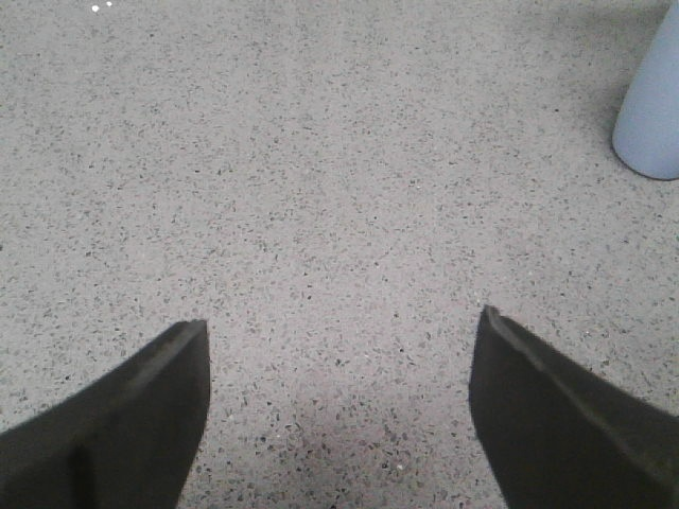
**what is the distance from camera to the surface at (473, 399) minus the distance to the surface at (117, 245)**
approximately -18.3 cm

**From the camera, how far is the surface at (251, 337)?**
approximately 26.8 cm

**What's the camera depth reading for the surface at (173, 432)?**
approximately 9.3 cm

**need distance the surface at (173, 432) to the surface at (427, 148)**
approximately 28.3 cm

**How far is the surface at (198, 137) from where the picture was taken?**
approximately 34.3 cm

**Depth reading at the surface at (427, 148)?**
approximately 34.7 cm

